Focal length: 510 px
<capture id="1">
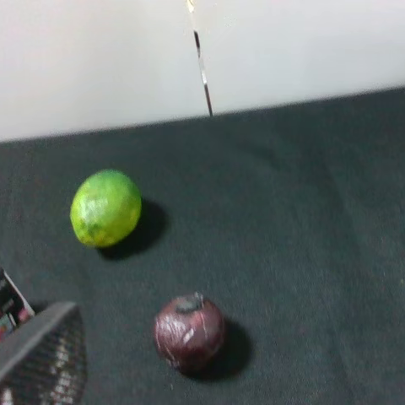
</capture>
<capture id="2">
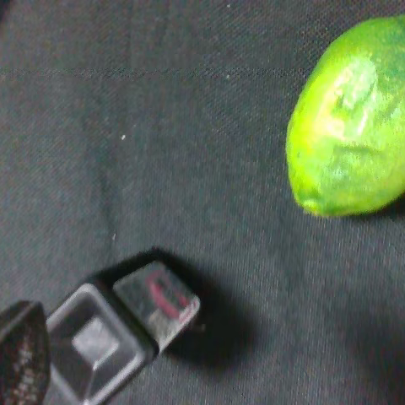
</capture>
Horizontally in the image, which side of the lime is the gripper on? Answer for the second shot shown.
left
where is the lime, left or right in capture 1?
left
